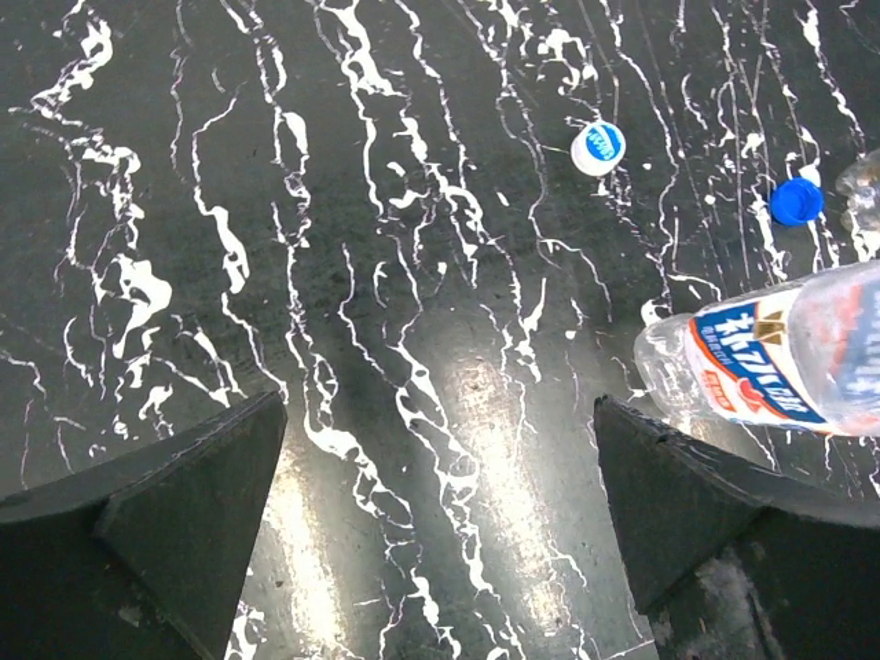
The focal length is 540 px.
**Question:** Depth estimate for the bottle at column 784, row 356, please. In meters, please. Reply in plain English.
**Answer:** From the viewpoint of this photo, the bottle at column 784, row 356 is 0.211 m away.

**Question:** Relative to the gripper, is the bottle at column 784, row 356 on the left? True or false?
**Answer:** False

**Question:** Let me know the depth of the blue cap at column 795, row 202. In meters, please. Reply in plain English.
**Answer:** From where the picture was taken, the blue cap at column 795, row 202 is about 0.363 m away.

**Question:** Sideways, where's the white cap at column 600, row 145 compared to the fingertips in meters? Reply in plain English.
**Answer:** Compared with the fingertips, the white cap at column 600, row 145 sits off to the side by 0.100 m right.

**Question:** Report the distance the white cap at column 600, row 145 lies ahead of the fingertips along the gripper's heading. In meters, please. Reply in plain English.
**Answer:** The forward distance from the fingertips along the tool axis to the white cap at column 600, row 145 is 0.227 m.

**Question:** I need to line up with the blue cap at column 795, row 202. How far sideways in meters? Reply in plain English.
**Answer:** Taken left-right from the claw, the blue cap at column 795, row 202 is located 0.242 m right.

